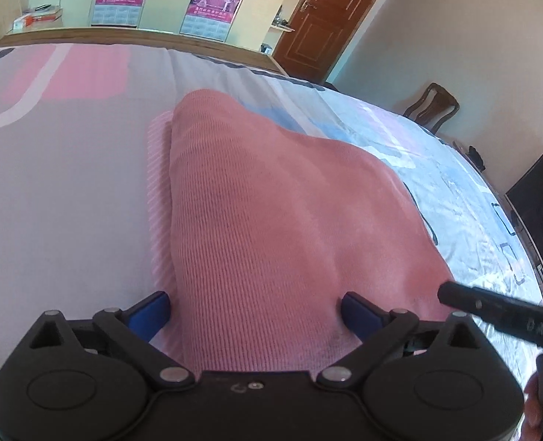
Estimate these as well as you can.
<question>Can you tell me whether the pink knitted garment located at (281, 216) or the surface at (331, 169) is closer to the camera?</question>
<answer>Going with the pink knitted garment located at (281, 216).</answer>
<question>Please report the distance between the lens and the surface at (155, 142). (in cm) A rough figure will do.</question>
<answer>I'd say 21 centimeters.</answer>
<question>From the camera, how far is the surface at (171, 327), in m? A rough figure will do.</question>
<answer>The camera is 0.13 meters from the surface at (171, 327).</answer>
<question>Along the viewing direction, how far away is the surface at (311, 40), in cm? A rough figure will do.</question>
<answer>About 261 centimeters.</answer>
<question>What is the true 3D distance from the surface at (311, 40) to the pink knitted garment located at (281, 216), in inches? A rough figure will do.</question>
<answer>roughly 127 inches</answer>
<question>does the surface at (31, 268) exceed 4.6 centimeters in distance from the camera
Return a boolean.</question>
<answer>true</answer>
